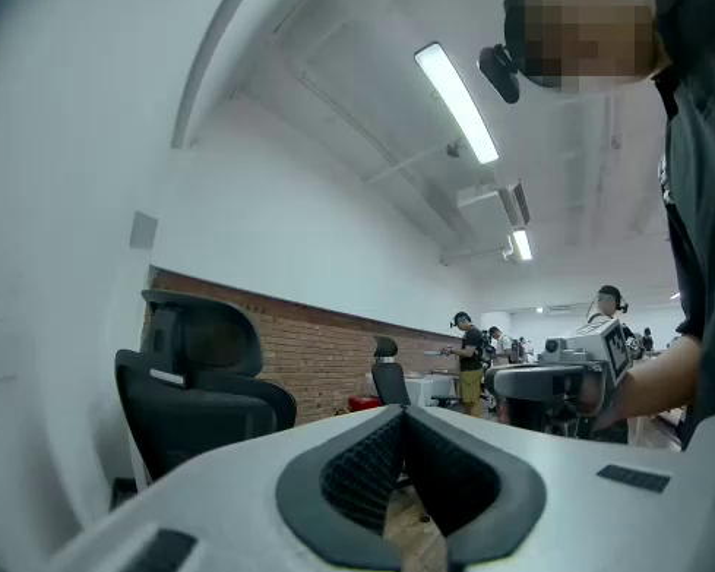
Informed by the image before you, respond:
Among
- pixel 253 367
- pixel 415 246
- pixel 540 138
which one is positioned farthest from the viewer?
pixel 415 246

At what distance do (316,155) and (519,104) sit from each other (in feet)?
7.128

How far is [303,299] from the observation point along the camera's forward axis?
2022mm

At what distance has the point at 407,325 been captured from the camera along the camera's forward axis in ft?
10.020

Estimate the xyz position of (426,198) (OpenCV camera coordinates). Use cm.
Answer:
(90.9, -122.7, 283.6)

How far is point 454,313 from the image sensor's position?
418.2 cm

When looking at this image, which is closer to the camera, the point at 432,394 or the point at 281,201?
the point at 281,201

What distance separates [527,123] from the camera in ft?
5.343

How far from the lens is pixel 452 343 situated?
13.693 feet

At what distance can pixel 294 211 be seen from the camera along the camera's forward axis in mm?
2034

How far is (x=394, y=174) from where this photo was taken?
2577 millimetres

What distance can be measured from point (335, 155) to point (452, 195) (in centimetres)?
171.7

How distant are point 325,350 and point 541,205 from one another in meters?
3.815

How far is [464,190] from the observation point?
238.2 cm

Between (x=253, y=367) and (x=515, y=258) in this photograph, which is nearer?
(x=253, y=367)

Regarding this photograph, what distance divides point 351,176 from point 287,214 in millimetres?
1066

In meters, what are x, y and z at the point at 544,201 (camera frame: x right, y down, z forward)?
(2.853, -1.405, 2.586)
